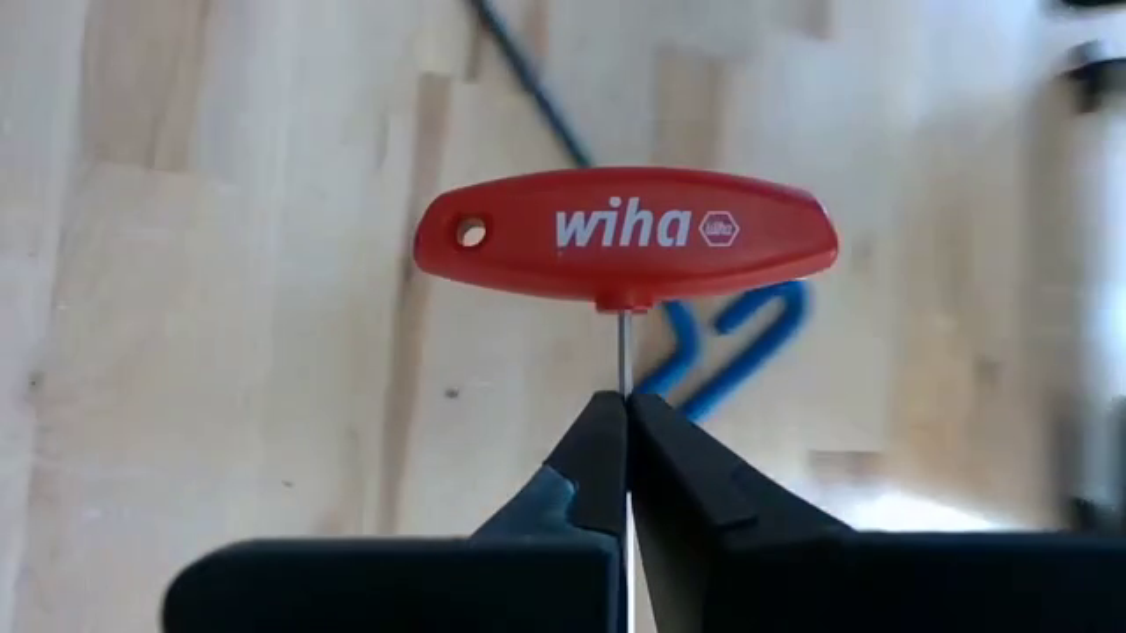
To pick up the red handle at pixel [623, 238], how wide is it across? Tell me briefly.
2.5 cm or so.

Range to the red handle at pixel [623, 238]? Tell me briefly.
9.9 cm, roughly.

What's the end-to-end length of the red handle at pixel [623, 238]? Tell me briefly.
It measures roughly 7.5 cm.

